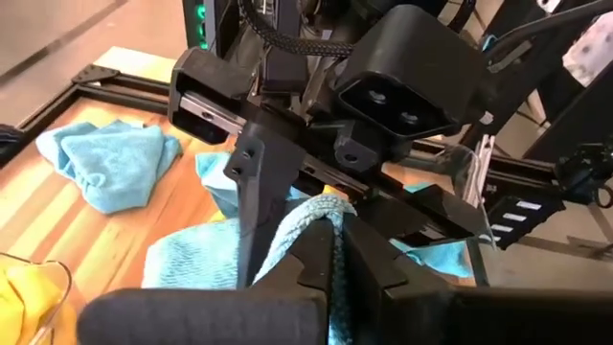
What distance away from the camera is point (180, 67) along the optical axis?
14.1 cm

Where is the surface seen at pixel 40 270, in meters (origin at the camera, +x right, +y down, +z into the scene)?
(-0.261, 0.093, 0.299)

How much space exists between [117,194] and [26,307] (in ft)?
0.568

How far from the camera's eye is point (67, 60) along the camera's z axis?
2.066 metres

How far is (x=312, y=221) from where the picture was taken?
0.096 meters

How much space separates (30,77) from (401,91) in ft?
8.420

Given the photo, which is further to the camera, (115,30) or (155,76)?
(115,30)

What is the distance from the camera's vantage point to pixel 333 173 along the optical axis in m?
0.173

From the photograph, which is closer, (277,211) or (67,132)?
(277,211)

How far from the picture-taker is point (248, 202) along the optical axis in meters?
0.151

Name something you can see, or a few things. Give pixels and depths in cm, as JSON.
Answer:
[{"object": "teal towel", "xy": [317, 205], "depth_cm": 10.3}]

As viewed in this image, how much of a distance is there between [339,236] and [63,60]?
268.5 centimetres

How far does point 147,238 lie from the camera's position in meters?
0.423

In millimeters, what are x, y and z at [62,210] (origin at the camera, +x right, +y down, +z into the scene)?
(-343, 49, 428)

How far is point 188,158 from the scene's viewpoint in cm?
52.9

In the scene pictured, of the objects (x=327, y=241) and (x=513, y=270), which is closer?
(x=327, y=241)

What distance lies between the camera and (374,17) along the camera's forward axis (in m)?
0.169

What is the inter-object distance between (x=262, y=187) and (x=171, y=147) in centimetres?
42.8
